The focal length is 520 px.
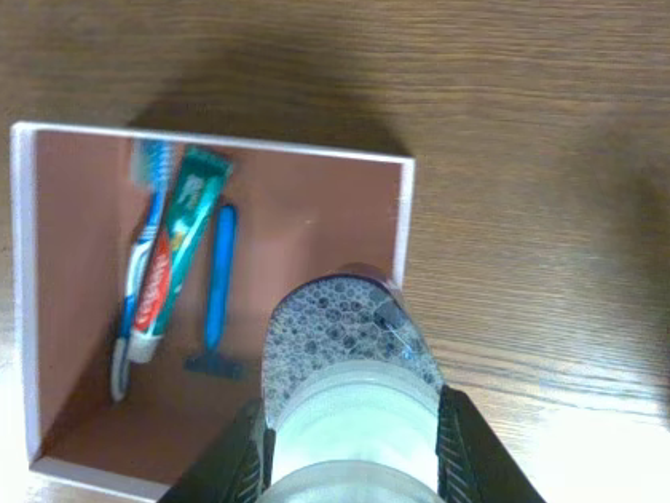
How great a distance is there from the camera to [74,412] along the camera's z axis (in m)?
0.32

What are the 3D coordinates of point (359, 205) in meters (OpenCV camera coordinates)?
(0.015, -0.028, 0.317)

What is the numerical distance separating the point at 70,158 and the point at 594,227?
0.30m

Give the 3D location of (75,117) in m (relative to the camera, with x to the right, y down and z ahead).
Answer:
(-0.172, -0.089, 0.337)

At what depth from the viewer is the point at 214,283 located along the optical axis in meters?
0.34

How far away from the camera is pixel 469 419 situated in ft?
0.27

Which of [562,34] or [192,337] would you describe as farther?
[192,337]

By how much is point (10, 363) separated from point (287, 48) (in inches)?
12.10

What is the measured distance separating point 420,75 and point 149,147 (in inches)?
6.86

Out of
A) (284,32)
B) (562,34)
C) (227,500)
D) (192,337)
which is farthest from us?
(192,337)

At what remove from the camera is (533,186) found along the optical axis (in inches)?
11.78

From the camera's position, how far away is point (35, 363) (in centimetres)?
27.8

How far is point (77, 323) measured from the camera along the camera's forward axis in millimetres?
308

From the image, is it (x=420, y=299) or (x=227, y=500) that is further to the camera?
(x=420, y=299)

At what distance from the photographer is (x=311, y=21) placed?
0.30 metres

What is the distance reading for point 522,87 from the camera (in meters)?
0.29

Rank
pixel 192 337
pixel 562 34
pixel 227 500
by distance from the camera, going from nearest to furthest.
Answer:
pixel 227 500, pixel 562 34, pixel 192 337

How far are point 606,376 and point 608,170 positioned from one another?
0.12 meters

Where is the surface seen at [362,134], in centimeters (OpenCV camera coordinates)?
(1.7, -7.0, 30.9)

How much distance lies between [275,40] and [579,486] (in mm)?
335

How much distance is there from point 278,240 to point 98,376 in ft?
0.49

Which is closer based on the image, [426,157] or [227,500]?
[227,500]

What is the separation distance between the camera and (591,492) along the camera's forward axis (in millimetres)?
330
